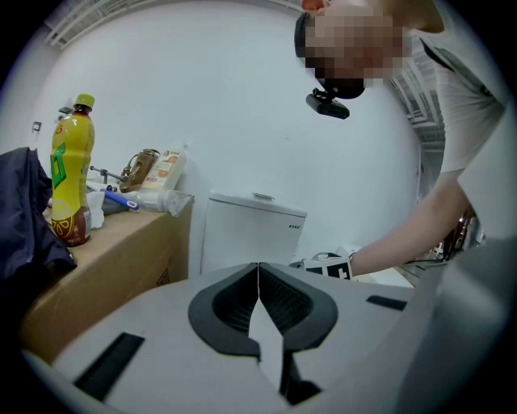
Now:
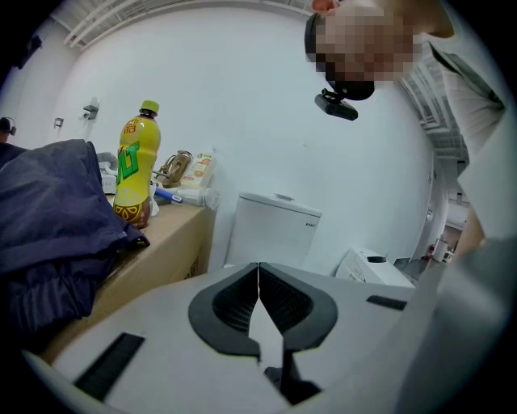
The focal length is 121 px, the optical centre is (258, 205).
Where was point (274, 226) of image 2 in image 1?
[251, 230]
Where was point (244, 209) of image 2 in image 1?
[215, 212]
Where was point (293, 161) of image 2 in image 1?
[274, 155]
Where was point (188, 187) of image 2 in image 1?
[150, 190]
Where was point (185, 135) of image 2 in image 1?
[155, 132]
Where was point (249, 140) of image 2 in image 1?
[224, 133]
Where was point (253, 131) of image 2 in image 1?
[228, 124]
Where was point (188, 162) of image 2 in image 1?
[153, 161]
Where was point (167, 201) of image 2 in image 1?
[124, 208]
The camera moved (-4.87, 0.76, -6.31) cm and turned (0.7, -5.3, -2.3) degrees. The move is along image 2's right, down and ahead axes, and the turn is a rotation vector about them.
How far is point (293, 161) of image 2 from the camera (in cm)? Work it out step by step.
Same point in image 1: (274, 155)
Lens distortion: small
Without the rotation = (274, 155) rotated by (-0.7, 5.3, 2.3) degrees = (287, 157)
Disparity in x = 287 − 293 = -6 px, too small to triangulate
Depth by eye ≈ 62.0 cm
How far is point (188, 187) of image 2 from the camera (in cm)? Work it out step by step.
Same point in image 1: (150, 190)
Lens distortion: too large to triangulate
Depth by eye ≈ 36.4 cm
